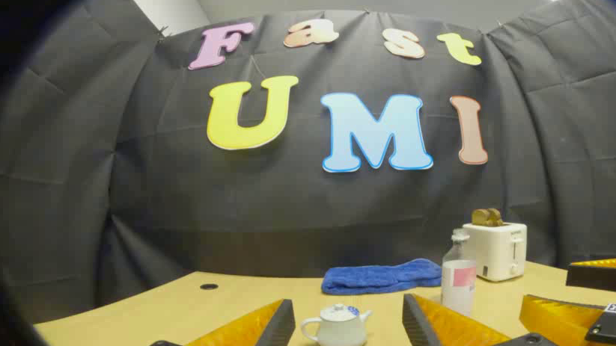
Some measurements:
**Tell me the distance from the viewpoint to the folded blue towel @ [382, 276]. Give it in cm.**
53.8cm.

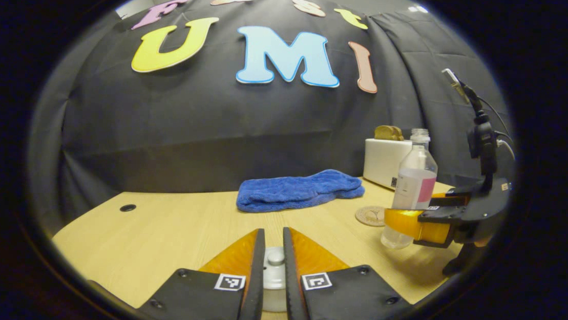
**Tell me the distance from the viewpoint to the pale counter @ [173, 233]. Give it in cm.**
23.6cm.

